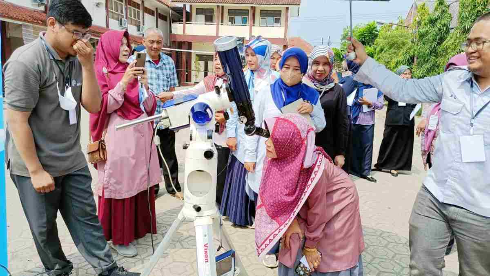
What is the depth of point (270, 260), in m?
2.707
